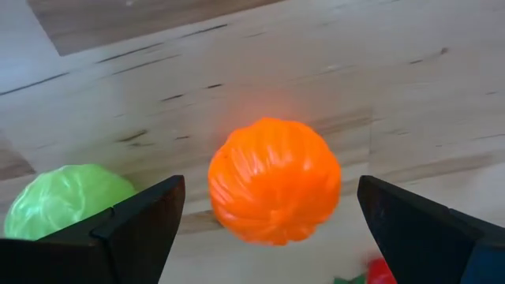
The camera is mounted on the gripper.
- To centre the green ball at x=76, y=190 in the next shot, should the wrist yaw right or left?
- left
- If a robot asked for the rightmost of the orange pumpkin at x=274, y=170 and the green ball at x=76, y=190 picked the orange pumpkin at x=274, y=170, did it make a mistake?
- no
